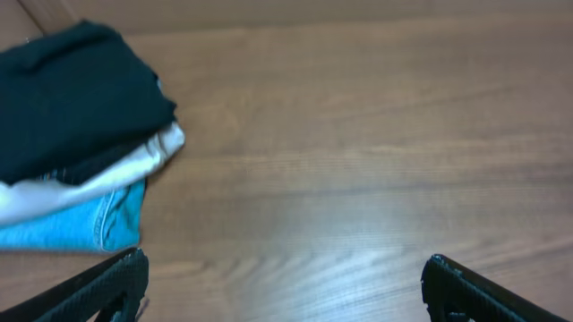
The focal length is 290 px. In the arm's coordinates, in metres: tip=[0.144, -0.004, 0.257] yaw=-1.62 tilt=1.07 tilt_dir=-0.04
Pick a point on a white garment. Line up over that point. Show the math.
White garment: pixel (32, 198)
Going straight down, the gripper lands: below the picture
Gap right in the picture ≈ -0.307 m
Gap up in the picture ≈ 0.133 m
Picture right, in the arm's axes = (cos(yaw), sin(yaw)) = (cos(-1.62), sin(-1.62)) = (-0.049, -0.999)
Picture up, in the arm's axes = (-sin(yaw), cos(yaw)) = (0.999, -0.049)
Move = gap right × picture right + gap up × picture up = -0.307 × (-0.049, -0.999) + 0.133 × (0.999, -0.049) = (0.148, 0.300) m
Target = tip + move = (0.144, -0.004) + (0.148, 0.300) = (0.292, 0.296) m
Distance to move = √(0.148² + 0.300²) = 0.335 m
Already lined up (within 0.02 m)? 0.335 ≥ 0.02, so no
